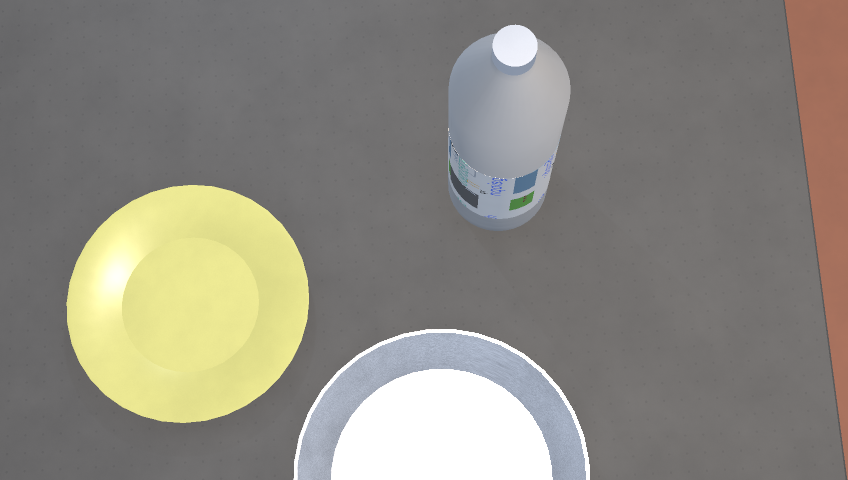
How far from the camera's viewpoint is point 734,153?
1196 mm

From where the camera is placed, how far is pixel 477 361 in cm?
113.2

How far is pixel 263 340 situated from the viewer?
1150mm

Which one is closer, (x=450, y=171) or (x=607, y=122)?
(x=450, y=171)

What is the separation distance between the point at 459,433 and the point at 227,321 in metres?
0.222

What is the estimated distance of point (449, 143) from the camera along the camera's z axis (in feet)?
3.478

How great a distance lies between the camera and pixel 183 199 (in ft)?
3.866

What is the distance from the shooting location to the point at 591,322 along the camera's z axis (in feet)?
3.802

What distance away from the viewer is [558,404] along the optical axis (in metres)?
1.103

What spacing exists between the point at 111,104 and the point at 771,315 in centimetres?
61.6

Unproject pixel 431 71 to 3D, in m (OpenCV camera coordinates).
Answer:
(0.007, -0.153, 1.220)

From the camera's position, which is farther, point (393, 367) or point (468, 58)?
point (393, 367)

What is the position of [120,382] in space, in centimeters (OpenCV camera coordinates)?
(-25.8, 12.1, 113.9)

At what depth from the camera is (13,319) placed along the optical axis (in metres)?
1.167

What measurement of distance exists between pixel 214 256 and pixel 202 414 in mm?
140

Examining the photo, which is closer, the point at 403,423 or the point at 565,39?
the point at 403,423

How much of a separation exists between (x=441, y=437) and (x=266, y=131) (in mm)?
317

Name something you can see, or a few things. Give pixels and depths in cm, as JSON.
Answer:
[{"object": "bottle", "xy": [504, 127], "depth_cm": 94.3}]
